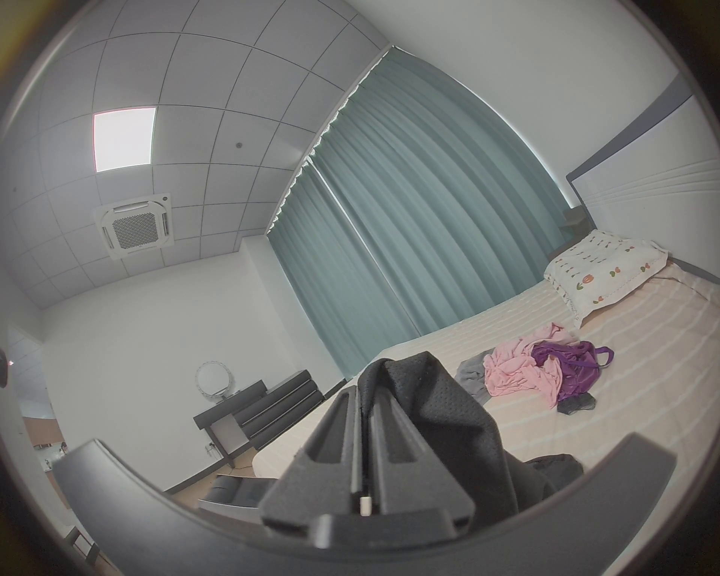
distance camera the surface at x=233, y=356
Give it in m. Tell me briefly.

2.38 m from the camera.

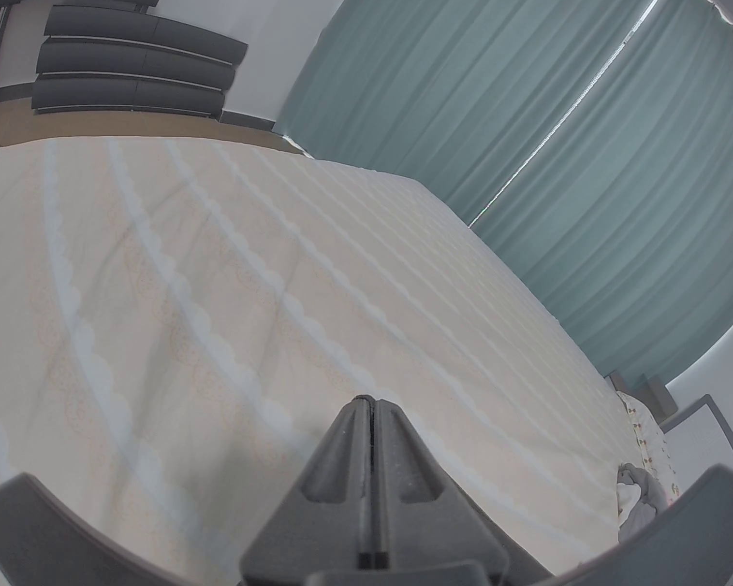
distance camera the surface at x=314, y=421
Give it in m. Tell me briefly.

0.16 m from the camera.

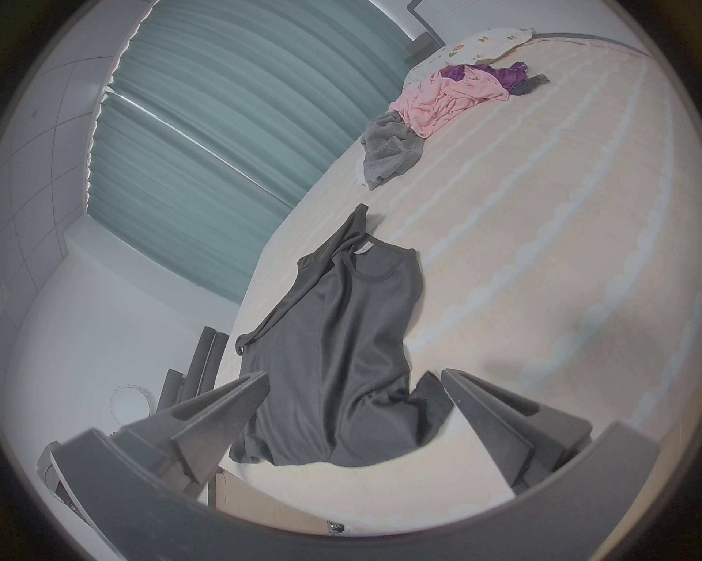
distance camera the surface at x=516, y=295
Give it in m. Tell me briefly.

0.12 m from the camera.

